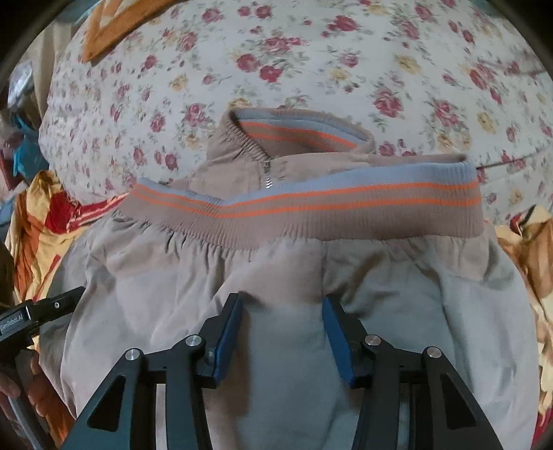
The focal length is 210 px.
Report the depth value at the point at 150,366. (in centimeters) From the lens, the point at 150,366 is about 6.4cm away.
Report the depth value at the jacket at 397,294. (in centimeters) From the lens, the jacket at 397,294 is about 10.5cm away.
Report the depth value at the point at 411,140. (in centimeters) From the lens, the point at 411,140 is about 14.8cm away.
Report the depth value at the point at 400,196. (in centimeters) From the lens, the point at 400,196 is about 12.0cm away.
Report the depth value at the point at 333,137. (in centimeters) From the lens, the point at 333,137 is about 14.1cm away.
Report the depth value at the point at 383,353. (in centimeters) From the lens, the point at 383,353 is about 6.9cm away.
